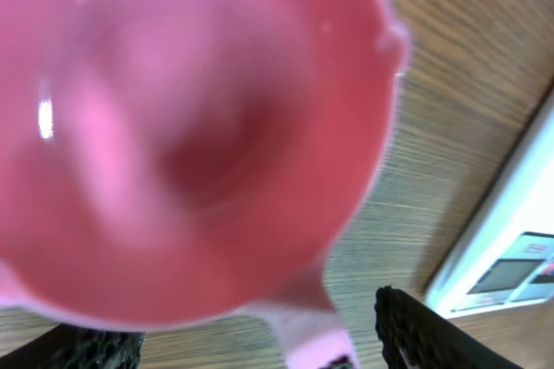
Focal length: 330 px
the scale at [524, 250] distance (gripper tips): 0.146 metres
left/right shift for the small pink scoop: 0.025 metres left
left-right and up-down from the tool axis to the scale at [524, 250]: 0.129 metres right, 0.029 metres down
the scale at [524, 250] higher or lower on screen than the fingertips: higher
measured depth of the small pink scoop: 0.082 metres
